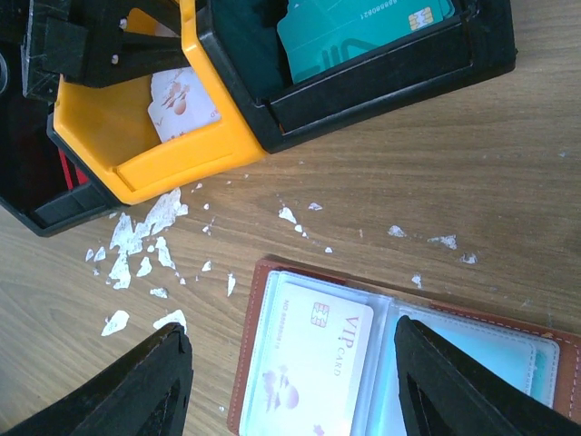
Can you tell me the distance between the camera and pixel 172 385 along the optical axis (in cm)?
8.7

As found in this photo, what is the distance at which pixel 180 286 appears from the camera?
254 millimetres

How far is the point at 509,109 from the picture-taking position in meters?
0.16

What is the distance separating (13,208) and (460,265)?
33.3 cm

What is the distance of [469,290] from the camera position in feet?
0.52

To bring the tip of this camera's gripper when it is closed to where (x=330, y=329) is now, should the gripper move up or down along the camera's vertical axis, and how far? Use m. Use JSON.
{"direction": "down", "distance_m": 0.023}

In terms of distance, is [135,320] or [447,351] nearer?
[447,351]

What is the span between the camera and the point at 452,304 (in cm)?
16.1

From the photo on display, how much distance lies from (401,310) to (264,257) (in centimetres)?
9.0

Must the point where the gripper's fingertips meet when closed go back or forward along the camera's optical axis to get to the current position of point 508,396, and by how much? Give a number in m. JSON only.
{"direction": "back", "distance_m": 0.038}

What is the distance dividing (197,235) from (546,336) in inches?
8.08

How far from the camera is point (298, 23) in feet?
0.69

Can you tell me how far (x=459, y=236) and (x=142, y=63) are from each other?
0.669 feet

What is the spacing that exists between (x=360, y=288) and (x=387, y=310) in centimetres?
1.8

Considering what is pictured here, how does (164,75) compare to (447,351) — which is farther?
(164,75)

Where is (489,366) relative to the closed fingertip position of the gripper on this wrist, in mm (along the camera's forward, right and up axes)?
(47, 80, -27)

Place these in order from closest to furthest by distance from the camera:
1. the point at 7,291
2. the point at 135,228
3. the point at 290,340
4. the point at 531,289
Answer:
the point at 531,289 < the point at 290,340 < the point at 135,228 < the point at 7,291

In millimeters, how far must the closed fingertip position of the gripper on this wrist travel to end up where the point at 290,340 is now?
100

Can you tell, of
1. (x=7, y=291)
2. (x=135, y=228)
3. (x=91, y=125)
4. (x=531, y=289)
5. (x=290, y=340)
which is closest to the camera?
(x=531, y=289)

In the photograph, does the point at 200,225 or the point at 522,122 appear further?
the point at 200,225

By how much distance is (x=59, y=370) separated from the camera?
0.32 meters

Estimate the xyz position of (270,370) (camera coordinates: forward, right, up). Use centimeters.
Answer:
(19.5, -1.2, -8.3)

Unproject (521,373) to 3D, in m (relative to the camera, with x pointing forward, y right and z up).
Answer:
(0.138, 0.090, -0.060)

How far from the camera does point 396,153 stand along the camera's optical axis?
187mm

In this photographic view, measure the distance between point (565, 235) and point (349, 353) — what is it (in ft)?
0.35

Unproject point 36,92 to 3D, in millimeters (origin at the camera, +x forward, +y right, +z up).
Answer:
(170, -123, 62)

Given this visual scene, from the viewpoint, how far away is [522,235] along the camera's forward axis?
15.2 centimetres
